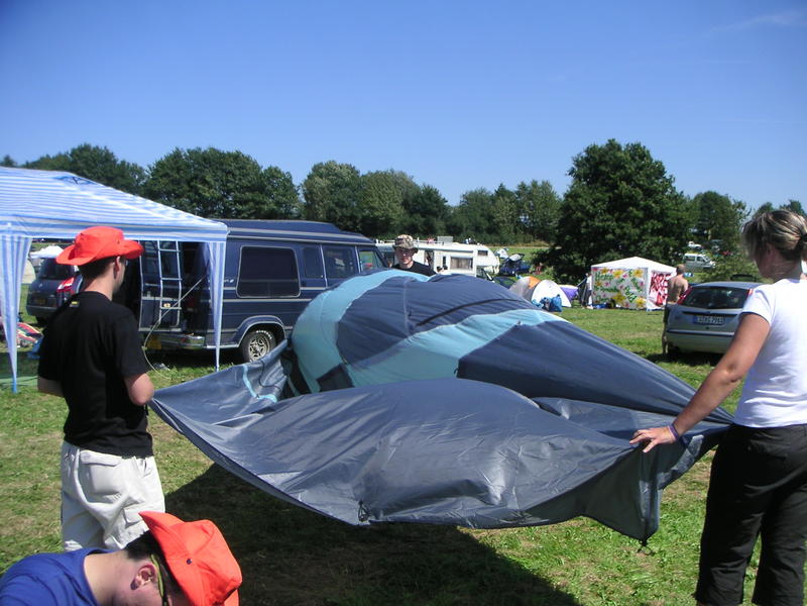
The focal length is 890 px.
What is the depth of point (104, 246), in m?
3.525
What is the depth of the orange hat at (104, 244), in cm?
360.0
